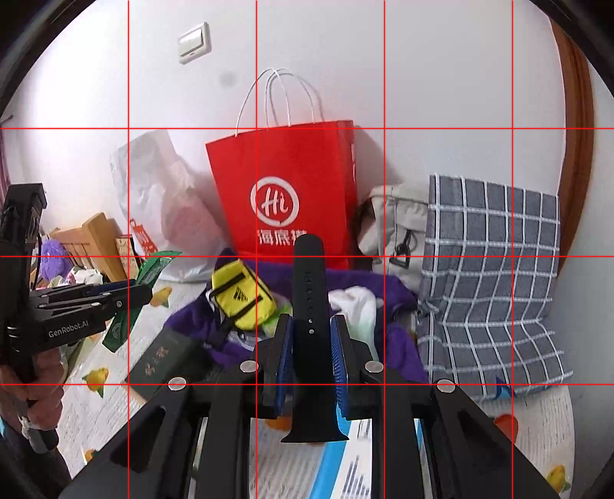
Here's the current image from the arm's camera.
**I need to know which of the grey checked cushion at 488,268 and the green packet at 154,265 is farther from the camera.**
The grey checked cushion.

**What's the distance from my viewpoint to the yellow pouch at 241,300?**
348 millimetres.

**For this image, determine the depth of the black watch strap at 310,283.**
129 millimetres.

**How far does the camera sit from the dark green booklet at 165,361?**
244 millimetres.

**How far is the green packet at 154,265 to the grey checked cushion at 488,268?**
407 millimetres.

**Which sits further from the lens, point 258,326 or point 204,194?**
Point 204,194.

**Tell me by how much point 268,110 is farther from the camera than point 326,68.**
71 millimetres.

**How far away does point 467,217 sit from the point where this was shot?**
253 millimetres.

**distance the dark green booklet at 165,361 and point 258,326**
146 millimetres.

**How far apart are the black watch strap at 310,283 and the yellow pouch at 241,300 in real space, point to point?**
248 millimetres.

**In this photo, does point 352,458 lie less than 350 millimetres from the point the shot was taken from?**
Yes.

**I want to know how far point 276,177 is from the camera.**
341 millimetres.

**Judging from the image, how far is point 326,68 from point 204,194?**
407 millimetres.

